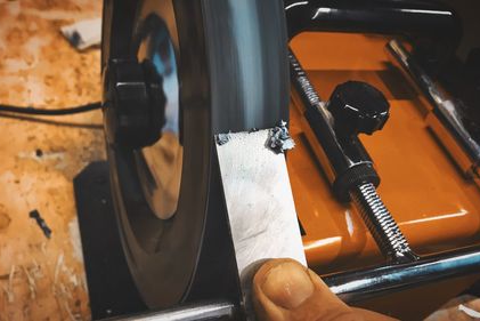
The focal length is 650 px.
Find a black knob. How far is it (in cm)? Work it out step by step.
Pixel: (358, 107)
Edges: (330, 99), (388, 117)
Span in the image = √((388 − 330)² + (117 − 99)²) = 61 px
Physical span ≈ 2.9 cm
Depth = focal length × physical span ÷ span in the image = 650 × 2.9 ÷ 61 = 30.9 cm
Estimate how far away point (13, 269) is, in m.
0.396
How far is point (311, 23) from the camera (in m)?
0.337
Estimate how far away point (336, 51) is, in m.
0.406
